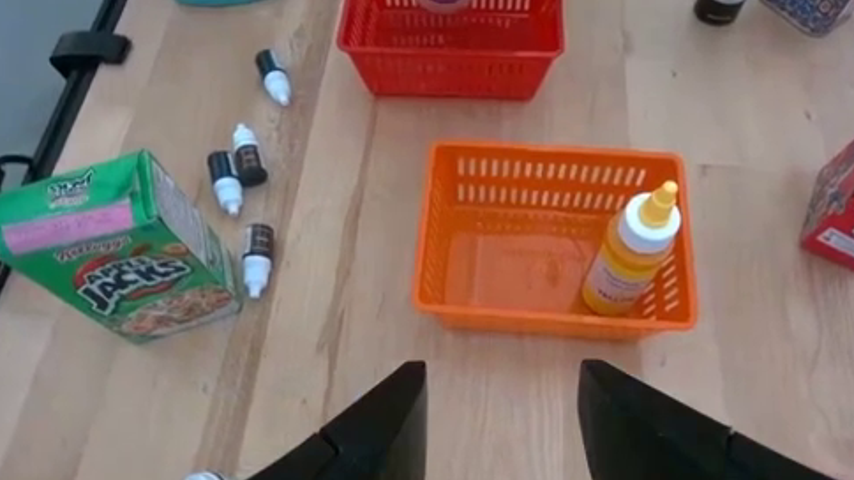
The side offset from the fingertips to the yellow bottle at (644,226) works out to 0.09 m to the right.
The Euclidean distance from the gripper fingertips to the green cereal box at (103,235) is 0.23 m.
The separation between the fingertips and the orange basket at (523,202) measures 0.29 m.
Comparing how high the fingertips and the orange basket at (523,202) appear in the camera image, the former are lower.
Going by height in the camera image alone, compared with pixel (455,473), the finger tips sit higher.
